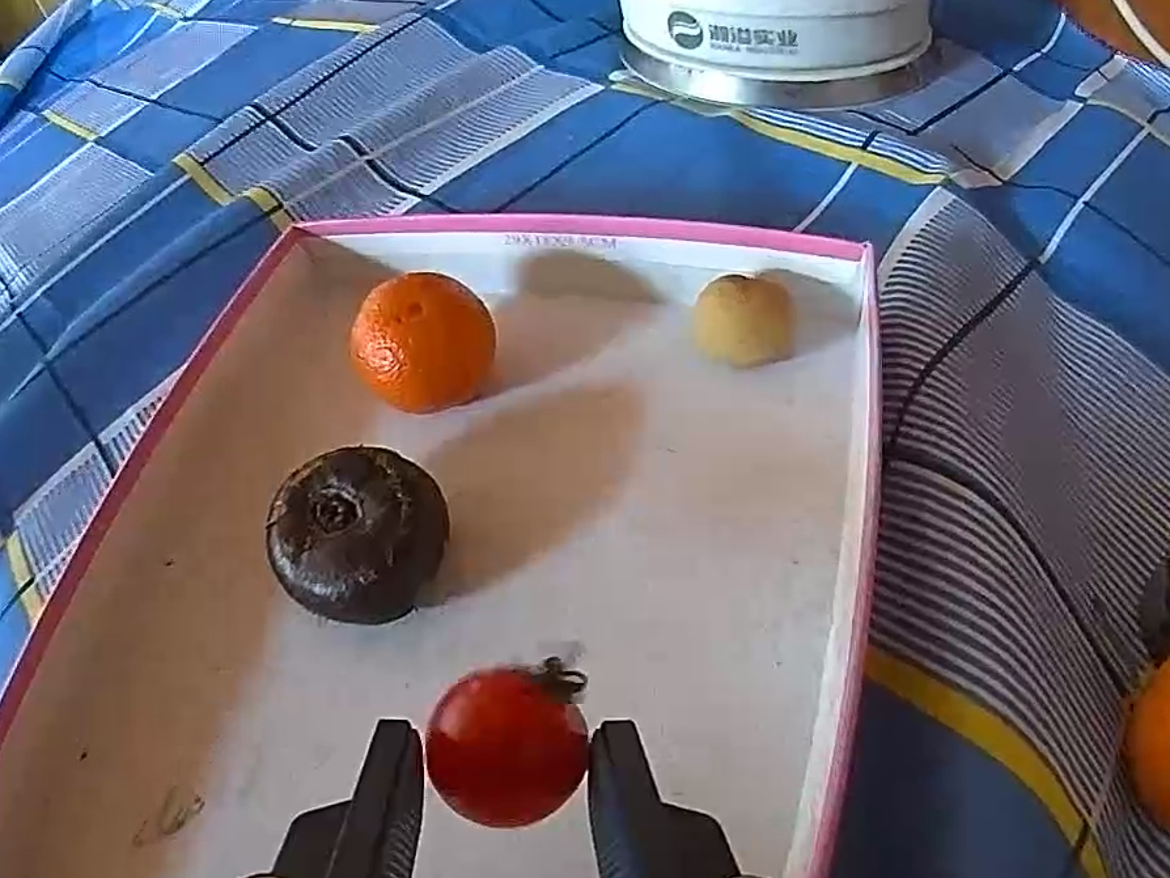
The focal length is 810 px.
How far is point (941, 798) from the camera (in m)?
0.13
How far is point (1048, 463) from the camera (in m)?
0.17
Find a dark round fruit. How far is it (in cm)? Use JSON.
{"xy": [357, 527], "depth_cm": 18.4}
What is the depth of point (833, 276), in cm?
19.8
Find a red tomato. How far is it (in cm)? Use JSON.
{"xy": [503, 734], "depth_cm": 11.6}
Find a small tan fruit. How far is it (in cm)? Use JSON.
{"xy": [742, 321], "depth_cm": 19.8}
